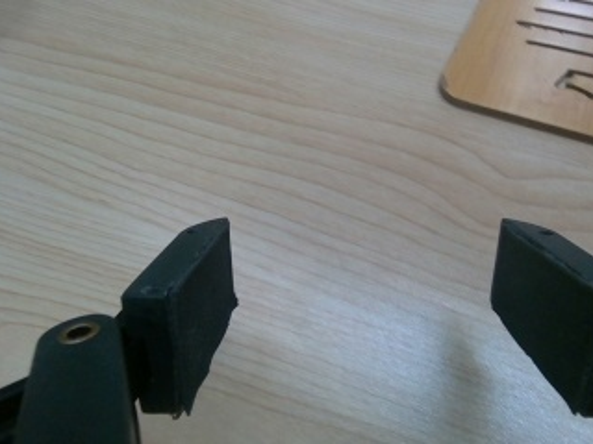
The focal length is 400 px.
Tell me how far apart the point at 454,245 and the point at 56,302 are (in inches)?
5.46

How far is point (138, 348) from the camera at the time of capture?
0.220 ft

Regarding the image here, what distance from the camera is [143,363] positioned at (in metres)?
0.068

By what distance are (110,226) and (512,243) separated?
5.44 inches

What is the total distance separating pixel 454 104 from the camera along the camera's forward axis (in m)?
0.173

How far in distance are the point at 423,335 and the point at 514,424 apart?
0.110 feet

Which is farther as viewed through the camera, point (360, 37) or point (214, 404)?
point (360, 37)

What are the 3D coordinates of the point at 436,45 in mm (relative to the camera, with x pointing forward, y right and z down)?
(196, 70, -89)

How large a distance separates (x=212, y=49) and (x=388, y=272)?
0.500ft

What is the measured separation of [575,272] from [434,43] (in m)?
0.164

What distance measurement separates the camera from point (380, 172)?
157 millimetres

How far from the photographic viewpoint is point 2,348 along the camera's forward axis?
0.136 m

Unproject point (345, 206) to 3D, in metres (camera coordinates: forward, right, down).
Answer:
(0.151, 0.019, -0.006)

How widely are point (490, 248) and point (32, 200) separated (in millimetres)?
177

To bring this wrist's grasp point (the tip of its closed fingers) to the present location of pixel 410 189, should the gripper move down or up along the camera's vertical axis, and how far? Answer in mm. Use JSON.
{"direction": "up", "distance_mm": 19}

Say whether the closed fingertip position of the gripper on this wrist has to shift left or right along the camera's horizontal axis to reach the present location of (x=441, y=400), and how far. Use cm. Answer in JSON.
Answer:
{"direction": "right", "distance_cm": 2.4}

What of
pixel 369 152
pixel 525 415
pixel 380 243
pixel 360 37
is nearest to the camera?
pixel 525 415

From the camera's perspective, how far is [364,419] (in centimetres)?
11.3

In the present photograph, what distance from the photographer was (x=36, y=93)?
0.679 feet

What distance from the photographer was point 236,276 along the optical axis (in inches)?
5.54

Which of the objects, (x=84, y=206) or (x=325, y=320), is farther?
(x=84, y=206)

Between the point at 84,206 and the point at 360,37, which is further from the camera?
the point at 360,37

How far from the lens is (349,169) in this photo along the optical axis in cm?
16.0

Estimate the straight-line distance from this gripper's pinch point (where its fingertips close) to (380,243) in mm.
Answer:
32

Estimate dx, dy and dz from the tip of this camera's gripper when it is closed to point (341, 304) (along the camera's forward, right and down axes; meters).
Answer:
(0.020, -0.003, 0.021)

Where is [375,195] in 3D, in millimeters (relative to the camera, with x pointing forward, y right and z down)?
(152, 30, -10)

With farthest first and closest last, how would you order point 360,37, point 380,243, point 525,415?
1. point 360,37
2. point 380,243
3. point 525,415
